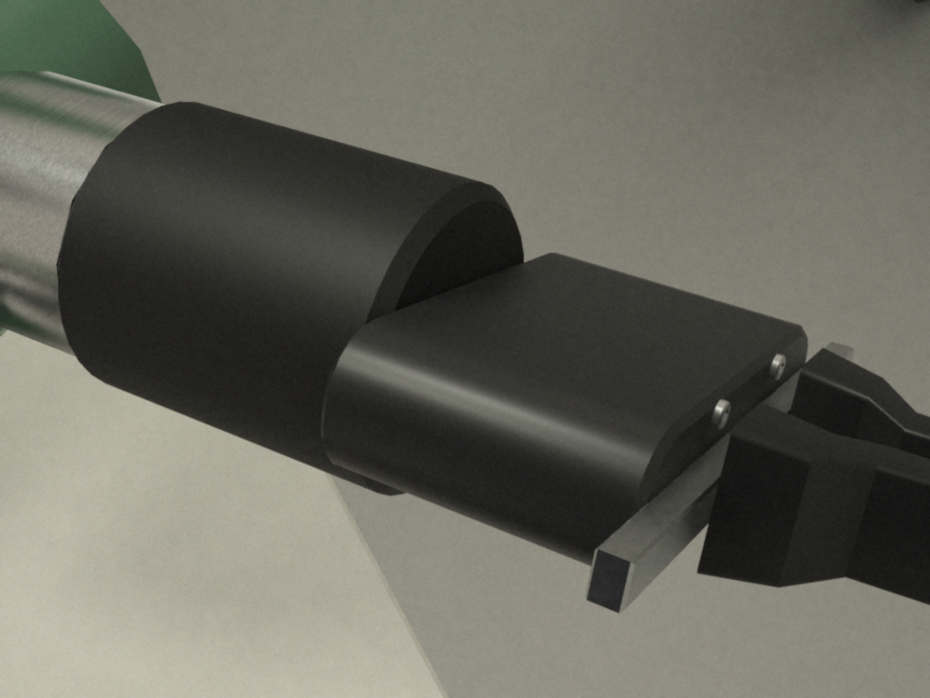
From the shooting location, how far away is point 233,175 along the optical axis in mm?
261

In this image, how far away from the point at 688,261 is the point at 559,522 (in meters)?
1.428

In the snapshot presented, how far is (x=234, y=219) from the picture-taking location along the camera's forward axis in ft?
0.836

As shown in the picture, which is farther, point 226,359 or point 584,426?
point 226,359

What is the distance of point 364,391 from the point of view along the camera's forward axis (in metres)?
0.223

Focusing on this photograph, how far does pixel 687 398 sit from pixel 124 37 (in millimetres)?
185

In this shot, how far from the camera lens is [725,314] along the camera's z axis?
0.270m

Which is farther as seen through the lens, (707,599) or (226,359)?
(707,599)

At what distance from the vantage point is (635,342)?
24.4 centimetres

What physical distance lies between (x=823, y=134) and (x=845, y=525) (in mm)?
1663

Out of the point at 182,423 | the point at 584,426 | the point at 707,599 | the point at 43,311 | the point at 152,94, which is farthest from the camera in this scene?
the point at 707,599

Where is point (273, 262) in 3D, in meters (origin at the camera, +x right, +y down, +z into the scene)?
(-0.035, -0.016, 0.249)

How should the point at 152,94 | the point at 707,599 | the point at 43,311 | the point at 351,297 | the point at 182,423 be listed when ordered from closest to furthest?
the point at 351,297
the point at 43,311
the point at 152,94
the point at 182,423
the point at 707,599

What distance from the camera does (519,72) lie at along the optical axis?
1.909m

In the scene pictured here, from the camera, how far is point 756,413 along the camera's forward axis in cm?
22.0

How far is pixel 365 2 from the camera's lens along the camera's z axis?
2.051 metres

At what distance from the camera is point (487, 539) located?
130.8 cm

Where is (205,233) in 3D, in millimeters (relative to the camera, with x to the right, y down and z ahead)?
(-49, -22, 256)

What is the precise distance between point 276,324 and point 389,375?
0.035 metres

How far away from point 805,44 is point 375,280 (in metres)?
1.845

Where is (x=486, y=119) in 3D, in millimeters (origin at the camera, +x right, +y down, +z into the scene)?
(29, -311, 1824)

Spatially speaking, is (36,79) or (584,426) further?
(36,79)

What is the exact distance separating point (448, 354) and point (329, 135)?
161.0 centimetres
